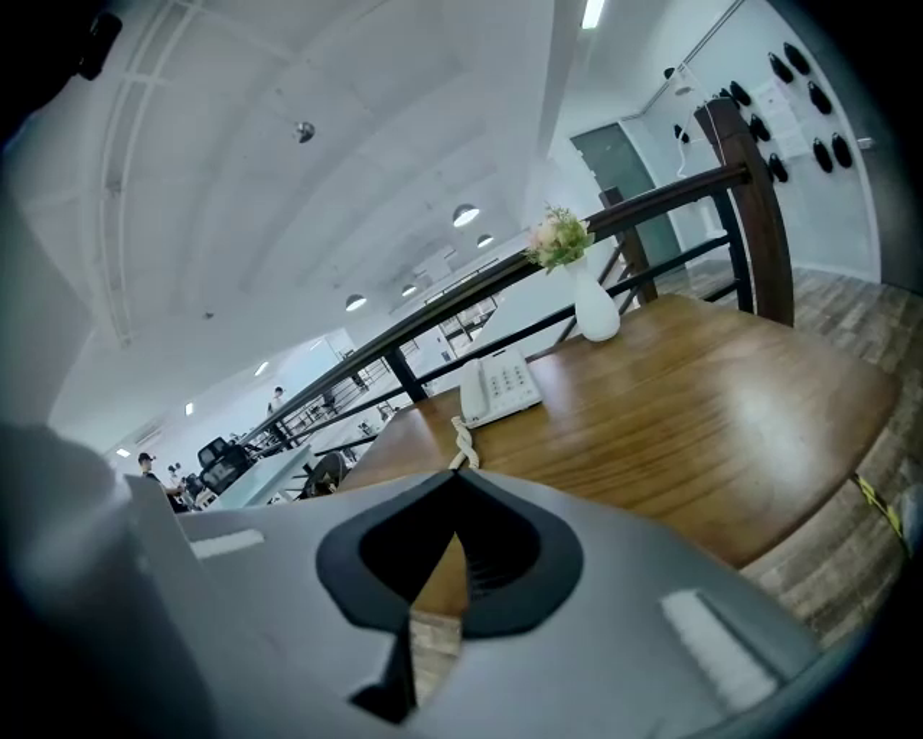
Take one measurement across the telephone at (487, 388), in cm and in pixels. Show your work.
Actual span ≈ 16.6 cm
Edges: (462, 398), (529, 372)
Span in pixels = √((529 - 462)² + (398 - 372)²) = 72 px
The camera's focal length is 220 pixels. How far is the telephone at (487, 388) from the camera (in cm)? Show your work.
Depth = focal length × actual span / span in pixels = 220 × 16.6 / 72 = 50.7 cm
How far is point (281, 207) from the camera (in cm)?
247.4
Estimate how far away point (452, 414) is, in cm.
63.1
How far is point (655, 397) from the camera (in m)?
0.279
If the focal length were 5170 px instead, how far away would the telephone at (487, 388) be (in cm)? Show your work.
Depth = focal length × actual span / span in pixels = 5170 × 16.6 / 72 = 1192.0 cm
